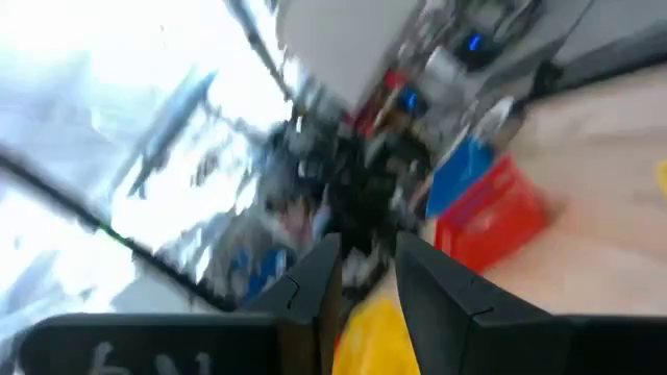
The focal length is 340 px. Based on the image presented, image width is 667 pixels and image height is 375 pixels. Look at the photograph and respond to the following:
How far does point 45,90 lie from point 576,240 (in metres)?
3.93

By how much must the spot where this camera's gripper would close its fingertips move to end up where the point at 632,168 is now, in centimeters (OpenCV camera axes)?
(28.3, -3.9, 22.0)

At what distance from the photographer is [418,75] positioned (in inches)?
159.54

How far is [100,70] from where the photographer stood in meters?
3.08

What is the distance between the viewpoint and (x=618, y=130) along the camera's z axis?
378 mm

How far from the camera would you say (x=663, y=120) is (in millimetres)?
330

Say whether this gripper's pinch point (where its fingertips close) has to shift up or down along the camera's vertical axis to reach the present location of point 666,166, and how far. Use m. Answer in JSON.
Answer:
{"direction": "up", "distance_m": 0.039}

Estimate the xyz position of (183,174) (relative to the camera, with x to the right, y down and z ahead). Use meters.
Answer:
(-1.559, -0.156, 3.525)

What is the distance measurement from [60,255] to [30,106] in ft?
4.46

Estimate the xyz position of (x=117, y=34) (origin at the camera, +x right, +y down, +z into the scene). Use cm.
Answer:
(-195.2, -139.8, 302.6)

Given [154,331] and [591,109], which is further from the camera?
[591,109]

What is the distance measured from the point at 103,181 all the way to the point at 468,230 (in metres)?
3.84

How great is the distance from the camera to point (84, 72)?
3.04 m

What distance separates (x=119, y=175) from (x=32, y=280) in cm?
118.1

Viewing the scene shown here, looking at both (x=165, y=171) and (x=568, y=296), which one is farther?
(x=165, y=171)

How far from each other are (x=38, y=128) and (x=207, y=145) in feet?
4.77

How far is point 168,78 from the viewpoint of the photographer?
328.7cm

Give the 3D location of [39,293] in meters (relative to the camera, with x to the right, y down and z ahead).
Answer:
(-2.699, 0.954, 3.073)

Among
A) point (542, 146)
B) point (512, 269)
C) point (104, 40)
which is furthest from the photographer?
point (104, 40)

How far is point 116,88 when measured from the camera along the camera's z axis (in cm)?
318.7

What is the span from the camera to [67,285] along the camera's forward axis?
3.15 m

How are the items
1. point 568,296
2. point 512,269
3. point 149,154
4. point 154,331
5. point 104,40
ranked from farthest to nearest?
point 149,154
point 104,40
point 512,269
point 568,296
point 154,331

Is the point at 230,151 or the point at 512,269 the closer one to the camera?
the point at 512,269

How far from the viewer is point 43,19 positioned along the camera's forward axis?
2750mm

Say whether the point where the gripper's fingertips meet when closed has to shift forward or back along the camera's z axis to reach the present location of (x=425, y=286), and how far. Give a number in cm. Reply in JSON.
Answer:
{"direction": "back", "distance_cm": 3.1}

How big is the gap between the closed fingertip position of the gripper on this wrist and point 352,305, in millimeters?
735

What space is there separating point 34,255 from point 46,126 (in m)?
1.18
